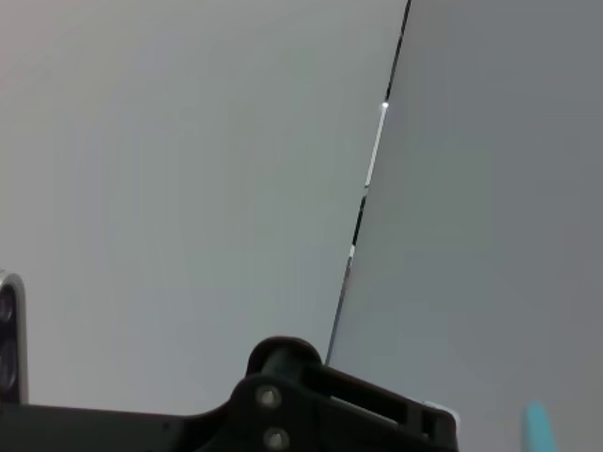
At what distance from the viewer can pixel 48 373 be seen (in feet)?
2.329

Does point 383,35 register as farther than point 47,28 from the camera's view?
Yes

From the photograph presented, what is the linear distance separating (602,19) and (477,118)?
139mm

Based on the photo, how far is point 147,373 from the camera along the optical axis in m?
0.745

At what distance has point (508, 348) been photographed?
62.7 cm

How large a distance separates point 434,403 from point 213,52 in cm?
35.8

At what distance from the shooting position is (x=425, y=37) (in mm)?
804

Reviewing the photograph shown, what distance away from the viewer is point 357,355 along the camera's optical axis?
802 mm

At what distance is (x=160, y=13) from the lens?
716 millimetres

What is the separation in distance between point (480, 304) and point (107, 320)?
316 mm

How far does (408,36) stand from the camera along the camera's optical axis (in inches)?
32.70

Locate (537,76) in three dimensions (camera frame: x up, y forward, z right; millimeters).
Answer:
(119, 655, 188)

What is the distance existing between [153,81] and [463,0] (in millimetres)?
293

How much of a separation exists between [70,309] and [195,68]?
23.4 cm

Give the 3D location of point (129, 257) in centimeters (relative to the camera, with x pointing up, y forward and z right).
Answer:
(-2.7, 72.7, -14.9)

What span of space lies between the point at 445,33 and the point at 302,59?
137 millimetres

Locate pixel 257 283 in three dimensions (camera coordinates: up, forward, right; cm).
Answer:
(-5.4, 78.0, -4.1)

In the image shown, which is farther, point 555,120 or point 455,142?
point 455,142

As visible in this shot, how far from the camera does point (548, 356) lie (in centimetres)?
59.0

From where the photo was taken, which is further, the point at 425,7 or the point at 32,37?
the point at 425,7

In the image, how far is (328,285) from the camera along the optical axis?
0.811 m
